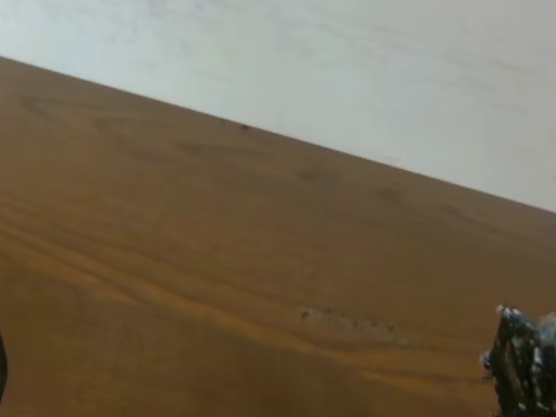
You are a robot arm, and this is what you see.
Between the spot at pixel column 233, row 29 and the spot at pixel column 217, row 354, the lens is nearest to the spot at pixel column 217, row 354.
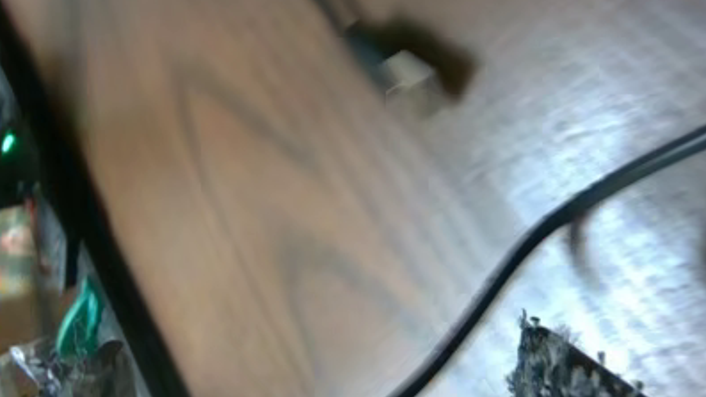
Between the spot at pixel column 233, row 84 and the spot at pixel column 566, row 63, the lens is nearest to the spot at pixel column 566, row 63.
